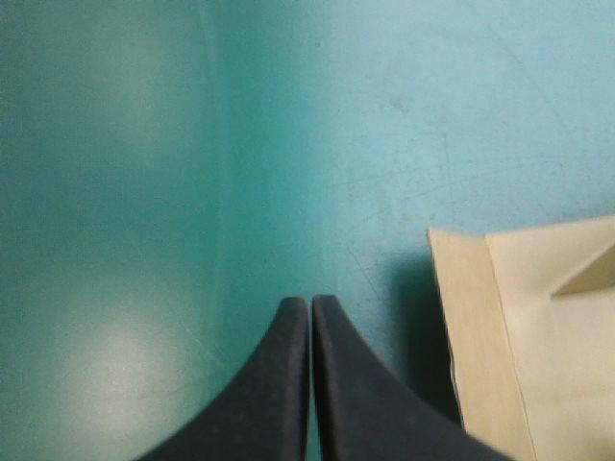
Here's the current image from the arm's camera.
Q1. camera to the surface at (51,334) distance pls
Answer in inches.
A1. 12.2 inches.

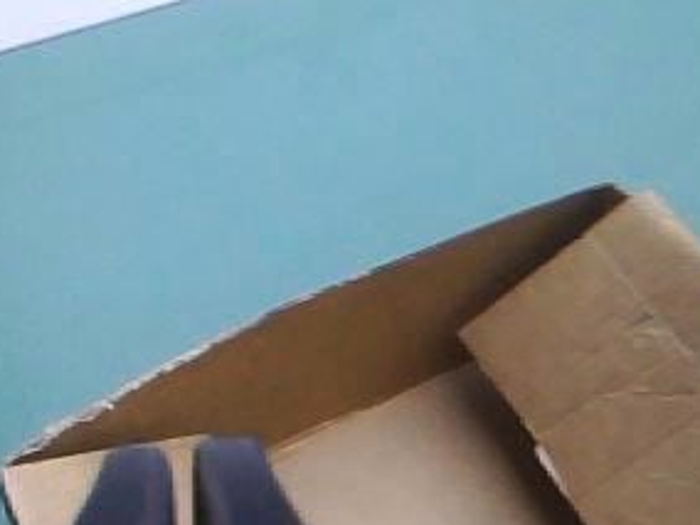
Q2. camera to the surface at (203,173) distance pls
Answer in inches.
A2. 25.4 inches.

